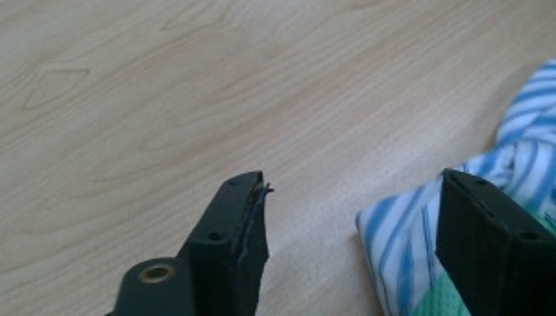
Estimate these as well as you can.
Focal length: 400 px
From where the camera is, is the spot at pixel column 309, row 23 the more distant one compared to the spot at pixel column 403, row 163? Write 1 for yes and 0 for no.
1
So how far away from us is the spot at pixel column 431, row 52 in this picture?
Approx. 18.2 cm
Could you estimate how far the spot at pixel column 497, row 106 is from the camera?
Approx. 16.8 cm
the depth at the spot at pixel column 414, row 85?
Approx. 17.5 cm
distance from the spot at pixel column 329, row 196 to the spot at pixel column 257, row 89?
Approx. 5.8 cm
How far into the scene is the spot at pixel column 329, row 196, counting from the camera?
Approx. 15.6 cm
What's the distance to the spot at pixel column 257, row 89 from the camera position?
Approx. 17.9 cm
